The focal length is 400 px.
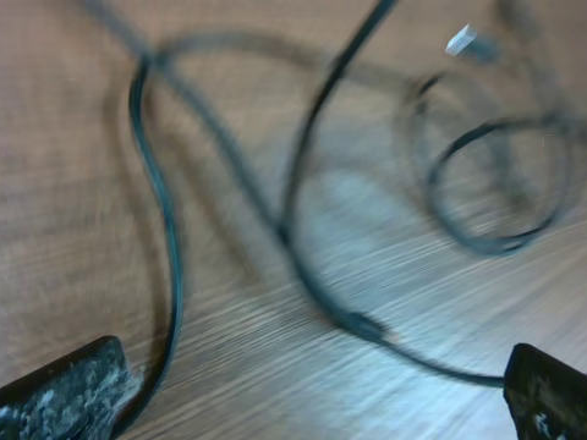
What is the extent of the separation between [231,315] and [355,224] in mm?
66

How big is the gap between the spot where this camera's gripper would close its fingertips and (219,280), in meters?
0.059

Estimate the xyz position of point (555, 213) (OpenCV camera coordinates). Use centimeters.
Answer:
(18.1, -0.5, 25.9)

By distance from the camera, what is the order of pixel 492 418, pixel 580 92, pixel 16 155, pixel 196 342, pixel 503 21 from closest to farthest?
pixel 16 155, pixel 196 342, pixel 492 418, pixel 503 21, pixel 580 92

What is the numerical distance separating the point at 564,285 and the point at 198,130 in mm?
260

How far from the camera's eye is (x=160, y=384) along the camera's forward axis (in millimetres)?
131

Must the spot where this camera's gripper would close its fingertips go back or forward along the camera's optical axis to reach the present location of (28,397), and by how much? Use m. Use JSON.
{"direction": "back", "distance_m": 0.028}

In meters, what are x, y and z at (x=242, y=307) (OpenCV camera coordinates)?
(-0.018, 0.032, 0.146)

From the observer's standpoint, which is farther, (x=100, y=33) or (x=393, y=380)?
(x=393, y=380)

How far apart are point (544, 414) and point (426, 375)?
0.385ft

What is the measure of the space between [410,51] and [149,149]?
0.140 m

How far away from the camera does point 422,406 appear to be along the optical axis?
0.186 metres

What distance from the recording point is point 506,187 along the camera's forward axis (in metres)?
0.232

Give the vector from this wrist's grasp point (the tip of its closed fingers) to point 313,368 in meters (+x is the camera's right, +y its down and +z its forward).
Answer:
(0.003, 0.026, 0.064)

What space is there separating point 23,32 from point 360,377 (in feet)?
0.558

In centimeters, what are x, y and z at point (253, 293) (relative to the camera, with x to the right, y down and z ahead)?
(-1.4, 2.7, 14.9)

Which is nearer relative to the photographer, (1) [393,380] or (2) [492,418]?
(1) [393,380]

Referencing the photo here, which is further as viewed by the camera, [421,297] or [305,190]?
[421,297]

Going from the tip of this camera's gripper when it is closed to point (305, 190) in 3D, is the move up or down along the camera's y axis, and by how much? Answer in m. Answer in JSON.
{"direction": "up", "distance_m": 0.046}

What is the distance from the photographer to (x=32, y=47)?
121 mm

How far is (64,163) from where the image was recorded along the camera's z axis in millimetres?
123

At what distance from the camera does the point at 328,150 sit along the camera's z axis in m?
0.170

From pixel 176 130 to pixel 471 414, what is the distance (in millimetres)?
201

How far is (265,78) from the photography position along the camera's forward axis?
15.8cm

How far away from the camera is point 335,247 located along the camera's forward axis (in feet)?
0.551

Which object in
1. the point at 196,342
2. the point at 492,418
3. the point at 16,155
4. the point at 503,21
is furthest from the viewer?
the point at 503,21

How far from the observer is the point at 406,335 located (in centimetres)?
18.4
